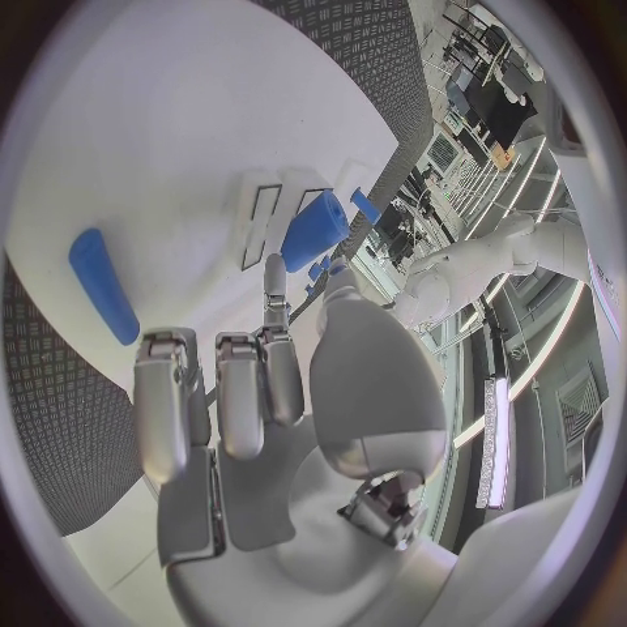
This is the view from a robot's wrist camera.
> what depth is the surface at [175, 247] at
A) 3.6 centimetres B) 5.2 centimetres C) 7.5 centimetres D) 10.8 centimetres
C
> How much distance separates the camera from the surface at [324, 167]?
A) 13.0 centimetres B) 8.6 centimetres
A
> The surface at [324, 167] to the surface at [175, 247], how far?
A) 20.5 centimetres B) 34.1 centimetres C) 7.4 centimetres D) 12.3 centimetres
D
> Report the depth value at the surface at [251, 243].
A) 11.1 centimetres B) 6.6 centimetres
A
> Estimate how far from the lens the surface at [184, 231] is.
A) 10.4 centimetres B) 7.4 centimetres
B
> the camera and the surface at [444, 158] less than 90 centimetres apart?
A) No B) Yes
A
